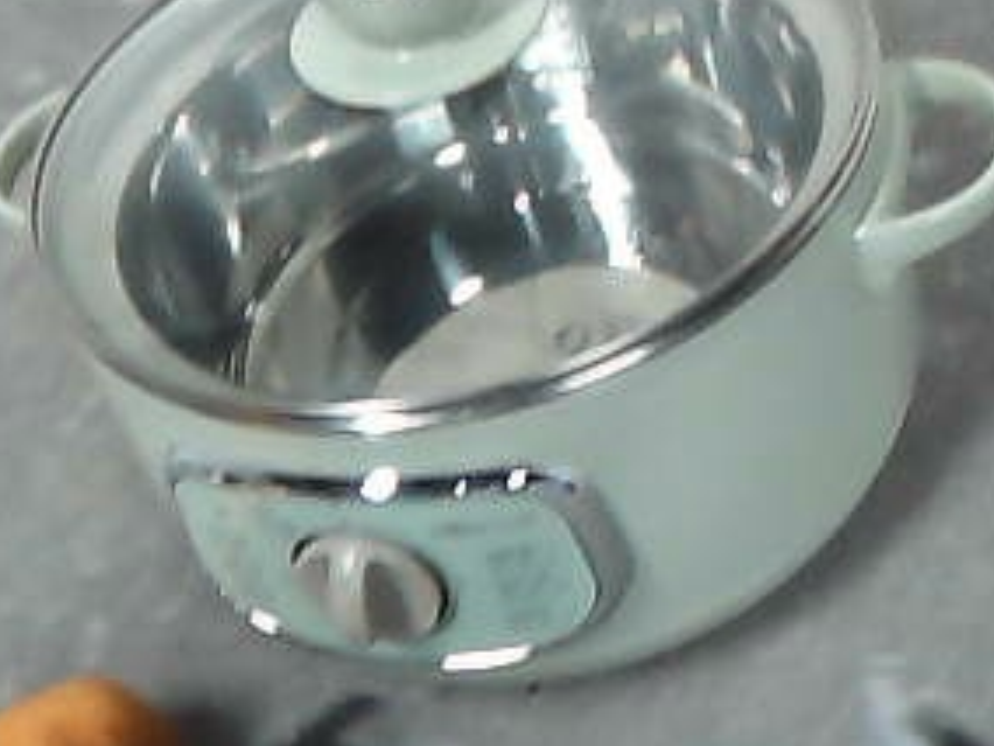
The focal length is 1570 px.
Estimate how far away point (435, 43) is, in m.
0.40
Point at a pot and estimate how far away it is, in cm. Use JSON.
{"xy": [481, 243], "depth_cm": 56.3}
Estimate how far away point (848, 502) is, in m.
0.45
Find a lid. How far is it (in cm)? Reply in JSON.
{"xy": [460, 145], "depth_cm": 53.9}
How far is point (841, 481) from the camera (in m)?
0.44
